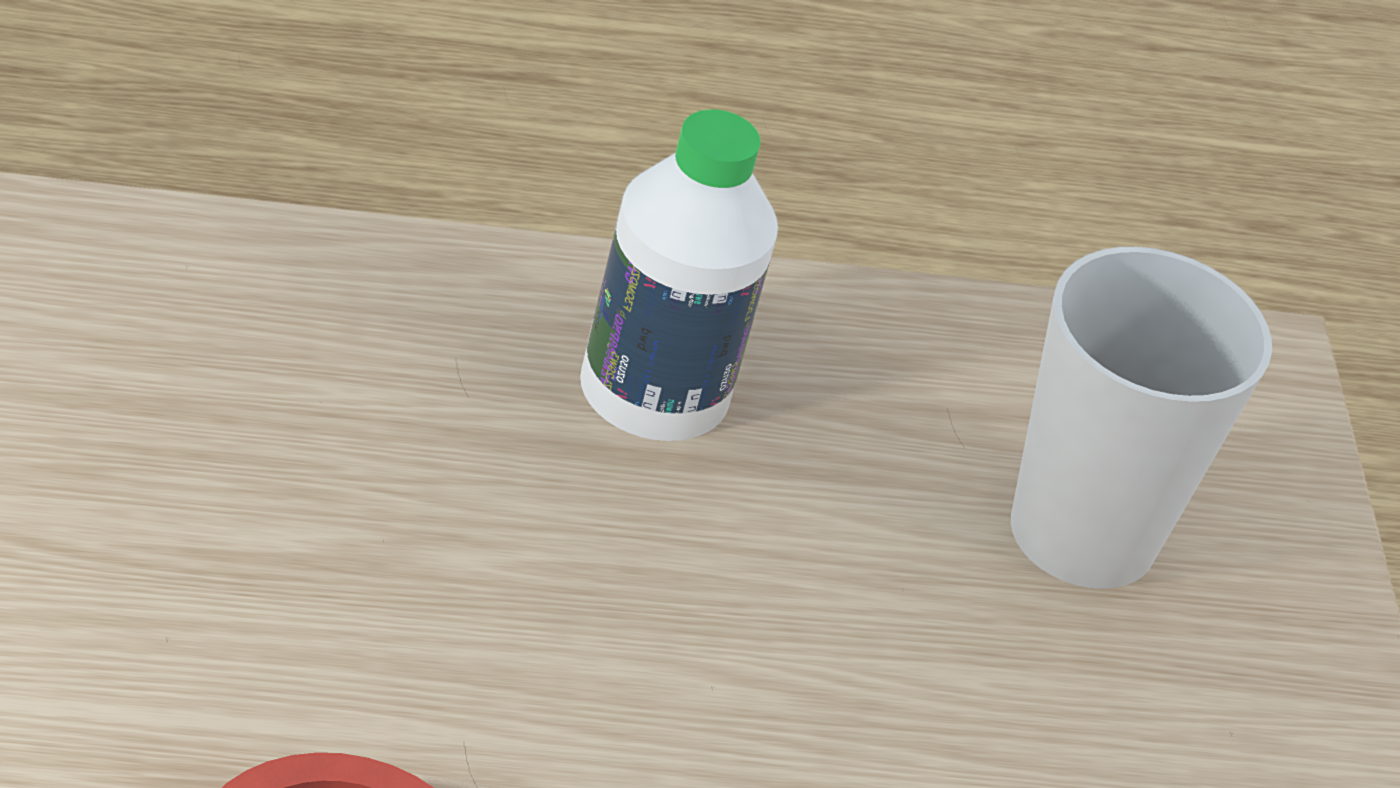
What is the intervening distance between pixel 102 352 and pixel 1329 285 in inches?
71.95

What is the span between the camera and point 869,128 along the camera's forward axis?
320.3cm

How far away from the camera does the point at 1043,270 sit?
3116 millimetres

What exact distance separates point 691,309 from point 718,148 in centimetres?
6.5

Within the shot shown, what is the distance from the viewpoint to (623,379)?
1.513 metres

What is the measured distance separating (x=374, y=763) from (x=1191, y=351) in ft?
1.209

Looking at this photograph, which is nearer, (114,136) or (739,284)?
(739,284)

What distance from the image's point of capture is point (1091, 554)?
1.501 meters

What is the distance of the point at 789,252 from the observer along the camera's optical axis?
3070mm

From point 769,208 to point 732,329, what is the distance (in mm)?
49

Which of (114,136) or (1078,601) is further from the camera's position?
(114,136)

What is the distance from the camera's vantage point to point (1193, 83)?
10.941 ft

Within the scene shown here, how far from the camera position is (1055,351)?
4.777 feet

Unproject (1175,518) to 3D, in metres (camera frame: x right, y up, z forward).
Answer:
(0.182, -0.048, 1.501)

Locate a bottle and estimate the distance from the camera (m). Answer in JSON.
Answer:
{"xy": [682, 284], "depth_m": 1.473}

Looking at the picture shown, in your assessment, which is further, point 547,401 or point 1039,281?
point 1039,281

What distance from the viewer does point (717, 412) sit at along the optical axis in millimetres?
1533

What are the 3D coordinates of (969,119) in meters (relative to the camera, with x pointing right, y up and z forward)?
(0.222, 0.227, 3.238)
